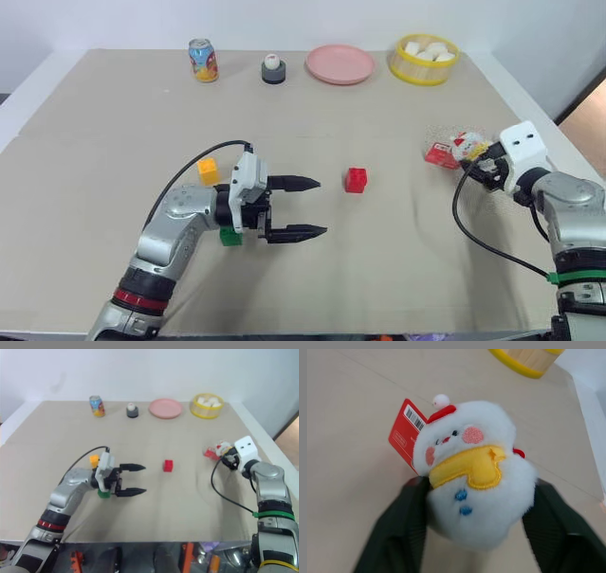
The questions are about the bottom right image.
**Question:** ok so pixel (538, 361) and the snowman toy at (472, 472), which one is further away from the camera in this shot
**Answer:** Pixel (538, 361)

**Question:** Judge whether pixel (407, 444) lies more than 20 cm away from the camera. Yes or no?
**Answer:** No

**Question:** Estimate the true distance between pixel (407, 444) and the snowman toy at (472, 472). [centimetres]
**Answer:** About 7.9 cm

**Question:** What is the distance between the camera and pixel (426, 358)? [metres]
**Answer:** About 0.270 m

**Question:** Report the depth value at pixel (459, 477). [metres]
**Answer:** About 0.078 m

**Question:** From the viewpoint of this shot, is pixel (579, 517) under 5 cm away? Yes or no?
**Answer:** No

